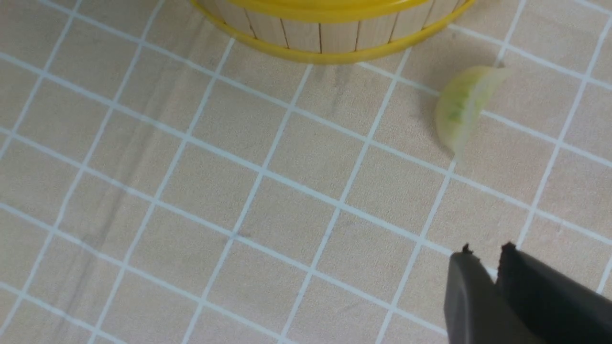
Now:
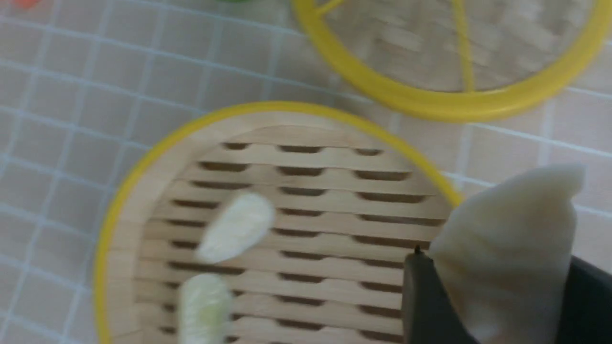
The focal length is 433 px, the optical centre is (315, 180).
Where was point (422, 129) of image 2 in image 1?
out of view
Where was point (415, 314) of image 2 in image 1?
on the gripper
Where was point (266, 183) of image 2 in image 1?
out of view
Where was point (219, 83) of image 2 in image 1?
out of view
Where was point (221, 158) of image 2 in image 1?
out of view
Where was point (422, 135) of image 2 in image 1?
out of view
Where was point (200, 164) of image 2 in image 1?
out of view
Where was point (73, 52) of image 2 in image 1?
out of view
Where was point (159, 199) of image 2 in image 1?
out of view
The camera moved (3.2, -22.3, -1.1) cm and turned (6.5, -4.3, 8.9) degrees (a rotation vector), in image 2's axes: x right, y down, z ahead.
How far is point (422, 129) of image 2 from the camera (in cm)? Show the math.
Same point in image 1: out of view, so can't triangulate
Estimated depth: about 30.1 cm
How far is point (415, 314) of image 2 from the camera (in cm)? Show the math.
Same point in image 1: it moves with the camera, so can't triangulate
Estimated depth: about 8.5 cm
